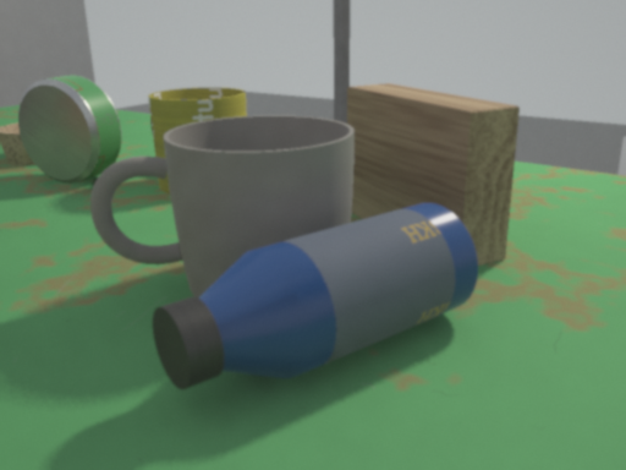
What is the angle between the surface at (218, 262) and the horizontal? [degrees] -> 85°
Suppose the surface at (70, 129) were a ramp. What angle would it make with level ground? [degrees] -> 90°
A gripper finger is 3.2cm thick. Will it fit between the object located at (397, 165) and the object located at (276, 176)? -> yep
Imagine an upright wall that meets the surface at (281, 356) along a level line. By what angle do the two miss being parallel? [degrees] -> 14°
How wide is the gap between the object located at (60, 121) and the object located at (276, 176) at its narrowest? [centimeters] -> 18.6cm
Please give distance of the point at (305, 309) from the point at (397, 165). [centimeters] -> 17.6cm
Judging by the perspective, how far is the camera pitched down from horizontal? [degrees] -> 20°
